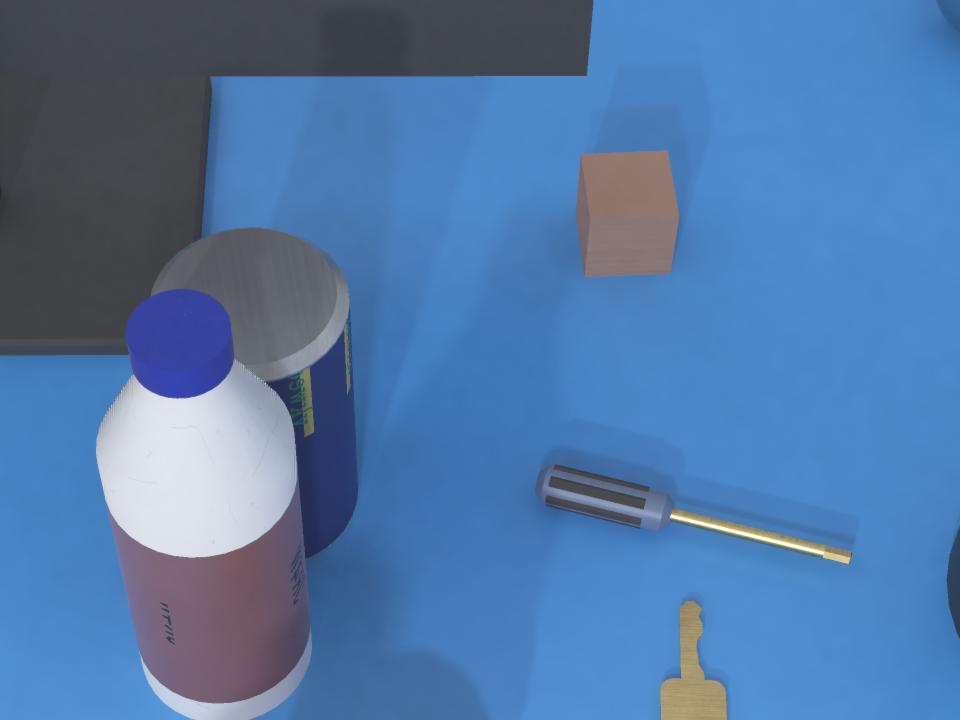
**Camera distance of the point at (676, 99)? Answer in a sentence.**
The depth of the point at (676, 99) is 90.5cm.

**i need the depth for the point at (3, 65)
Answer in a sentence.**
From where the picture was taken, the point at (3, 65) is about 79.5cm away.

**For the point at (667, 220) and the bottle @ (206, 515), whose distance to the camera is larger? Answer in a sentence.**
Of the two, the point at (667, 220) and the bottle @ (206, 515), the farther is the point at (667, 220).

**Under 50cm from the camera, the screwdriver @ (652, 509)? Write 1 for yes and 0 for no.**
0

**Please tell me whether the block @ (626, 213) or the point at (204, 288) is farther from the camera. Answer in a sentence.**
Between the block @ (626, 213) and the point at (204, 288), the more distant from the lens is the block @ (626, 213).

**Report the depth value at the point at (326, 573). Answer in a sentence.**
Measured from the camera, the point at (326, 573) is 75.5cm away.

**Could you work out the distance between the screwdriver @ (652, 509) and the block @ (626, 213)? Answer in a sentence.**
The distance from the screwdriver @ (652, 509) to the block @ (626, 213) is 12.8cm.

